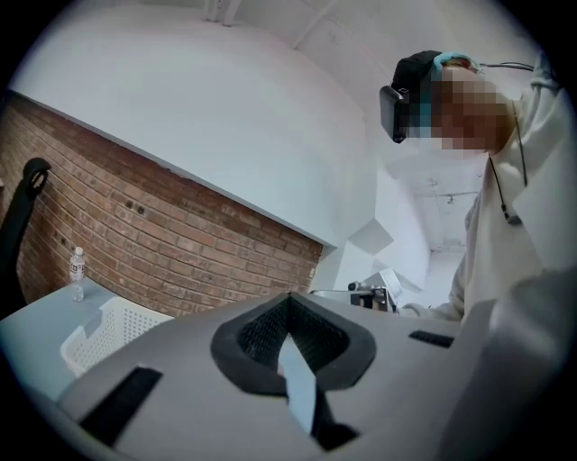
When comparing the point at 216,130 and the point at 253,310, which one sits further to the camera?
the point at 216,130

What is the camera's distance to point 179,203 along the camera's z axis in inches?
21.03

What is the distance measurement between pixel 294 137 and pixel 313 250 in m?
0.743

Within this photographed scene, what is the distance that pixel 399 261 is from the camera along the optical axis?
1.488 m

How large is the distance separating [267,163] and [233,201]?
10.24 inches

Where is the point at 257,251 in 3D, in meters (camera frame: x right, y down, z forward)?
(-0.177, 0.133, 0.733)

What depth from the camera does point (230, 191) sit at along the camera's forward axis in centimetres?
53.3

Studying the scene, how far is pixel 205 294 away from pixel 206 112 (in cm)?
88.8

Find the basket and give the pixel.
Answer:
(105, 334)

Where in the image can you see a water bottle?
[78,272]

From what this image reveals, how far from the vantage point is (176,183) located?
20.52 inches

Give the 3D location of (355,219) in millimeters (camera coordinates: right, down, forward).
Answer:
(431, -55, 830)

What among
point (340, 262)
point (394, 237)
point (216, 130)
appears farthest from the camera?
point (394, 237)

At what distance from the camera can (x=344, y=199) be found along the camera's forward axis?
36.19 inches

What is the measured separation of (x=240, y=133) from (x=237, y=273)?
70.1 cm

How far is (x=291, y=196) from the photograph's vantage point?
69.0 cm

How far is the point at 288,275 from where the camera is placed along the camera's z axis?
2.722ft

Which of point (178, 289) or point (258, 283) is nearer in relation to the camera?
point (178, 289)

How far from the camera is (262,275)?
2.447ft

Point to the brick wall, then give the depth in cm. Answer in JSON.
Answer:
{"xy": [180, 244], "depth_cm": 53.5}
